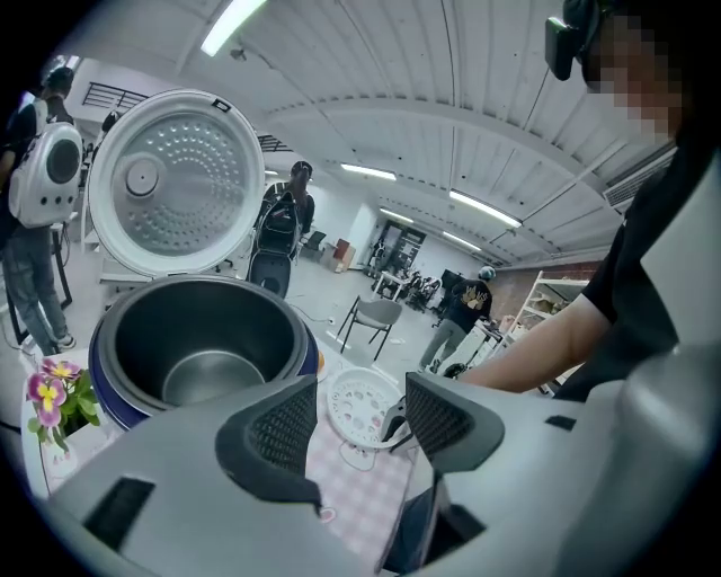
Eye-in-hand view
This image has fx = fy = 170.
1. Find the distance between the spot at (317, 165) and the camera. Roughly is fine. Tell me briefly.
The distance from the camera to the spot at (317, 165) is 386 cm.
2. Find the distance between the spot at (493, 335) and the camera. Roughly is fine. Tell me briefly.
The distance from the camera to the spot at (493, 335) is 260 cm.
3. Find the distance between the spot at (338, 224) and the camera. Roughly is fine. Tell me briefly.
The distance from the camera to the spot at (338, 224) is 484 cm.
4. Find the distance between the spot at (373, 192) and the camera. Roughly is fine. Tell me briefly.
The distance from the camera to the spot at (373, 192) is 464 cm.
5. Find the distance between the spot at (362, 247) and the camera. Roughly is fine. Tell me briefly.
The distance from the camera to the spot at (362, 247) is 504 cm.
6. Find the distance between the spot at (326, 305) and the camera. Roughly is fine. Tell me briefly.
The distance from the camera to the spot at (326, 305) is 279 cm.
